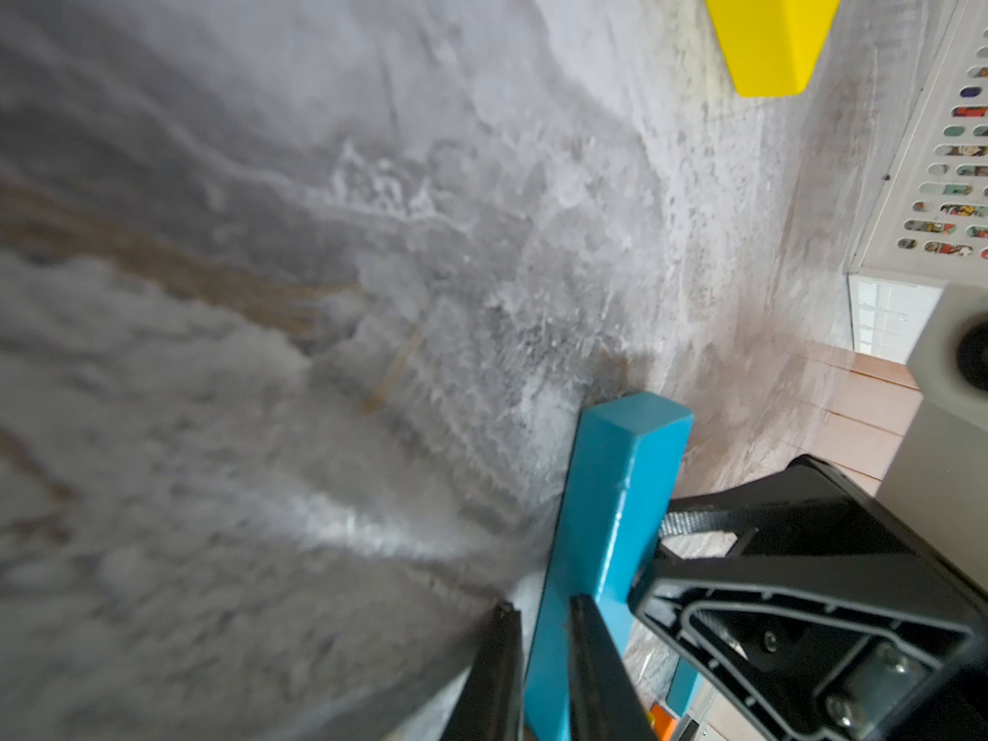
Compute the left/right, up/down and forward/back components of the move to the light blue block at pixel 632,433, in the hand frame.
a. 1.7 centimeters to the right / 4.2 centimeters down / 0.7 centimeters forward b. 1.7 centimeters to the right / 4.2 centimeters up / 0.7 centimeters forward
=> b
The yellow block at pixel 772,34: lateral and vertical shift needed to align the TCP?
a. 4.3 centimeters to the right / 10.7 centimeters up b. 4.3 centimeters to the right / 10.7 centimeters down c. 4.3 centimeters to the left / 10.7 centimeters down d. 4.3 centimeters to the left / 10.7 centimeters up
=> a
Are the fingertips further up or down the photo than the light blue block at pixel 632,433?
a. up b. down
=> b
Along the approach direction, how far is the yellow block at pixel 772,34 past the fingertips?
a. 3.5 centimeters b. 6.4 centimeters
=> a
